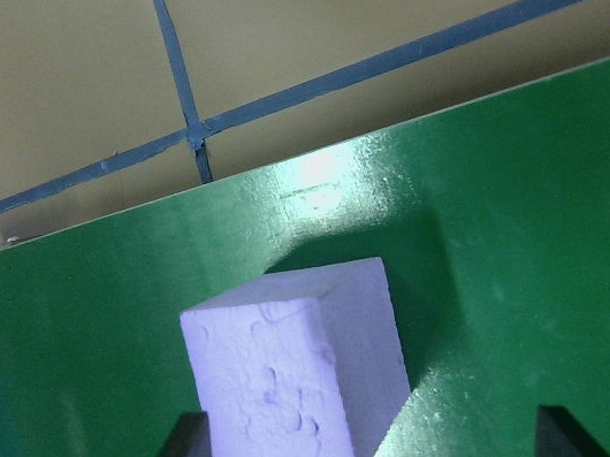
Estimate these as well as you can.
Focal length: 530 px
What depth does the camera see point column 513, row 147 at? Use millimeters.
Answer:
Depth: 186 millimeters.
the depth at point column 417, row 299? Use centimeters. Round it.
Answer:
21 centimeters.
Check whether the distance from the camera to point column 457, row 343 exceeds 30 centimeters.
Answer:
no
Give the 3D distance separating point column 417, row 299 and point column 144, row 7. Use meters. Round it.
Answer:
approx 0.24 meters
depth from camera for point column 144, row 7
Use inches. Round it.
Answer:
Somewhere near 13 inches.
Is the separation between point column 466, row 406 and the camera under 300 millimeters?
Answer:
yes
